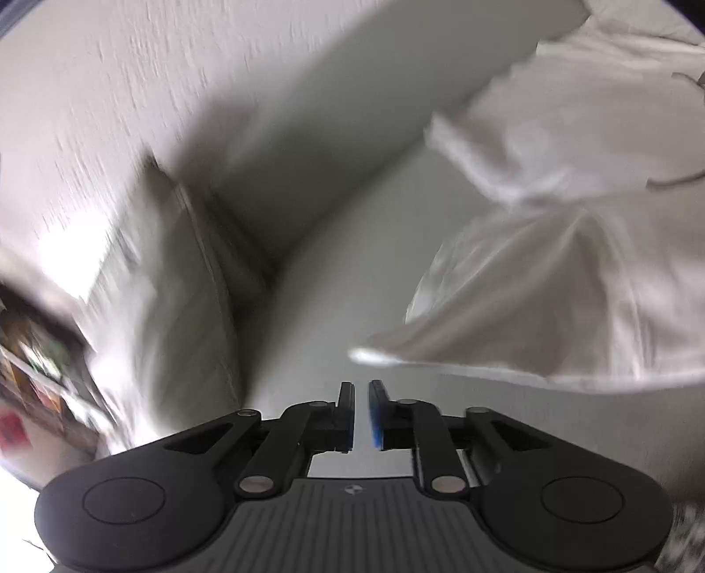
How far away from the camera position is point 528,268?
0.195 meters

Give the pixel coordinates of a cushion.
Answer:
(185,282)

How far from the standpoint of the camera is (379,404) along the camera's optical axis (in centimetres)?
11.3

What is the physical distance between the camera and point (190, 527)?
0.143 ft

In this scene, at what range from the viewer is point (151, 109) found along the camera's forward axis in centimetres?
40.5

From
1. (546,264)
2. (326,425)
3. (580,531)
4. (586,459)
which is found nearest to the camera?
(580,531)

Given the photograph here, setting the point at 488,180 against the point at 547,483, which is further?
the point at 488,180

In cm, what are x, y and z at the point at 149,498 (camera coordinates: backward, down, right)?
(-4.8, 3.7, -4.2)

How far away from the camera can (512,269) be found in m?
0.199

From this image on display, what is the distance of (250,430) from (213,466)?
0.022 metres

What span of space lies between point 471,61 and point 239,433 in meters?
0.577

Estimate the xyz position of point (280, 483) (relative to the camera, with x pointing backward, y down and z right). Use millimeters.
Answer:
(-61, 36, -17)

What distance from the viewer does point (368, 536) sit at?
0.047 m

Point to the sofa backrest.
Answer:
(344, 110)

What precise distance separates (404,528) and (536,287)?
0.182m

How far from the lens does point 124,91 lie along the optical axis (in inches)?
15.77

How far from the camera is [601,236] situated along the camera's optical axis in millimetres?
181

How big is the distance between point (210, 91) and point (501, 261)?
53.9cm

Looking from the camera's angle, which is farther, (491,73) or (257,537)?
(491,73)
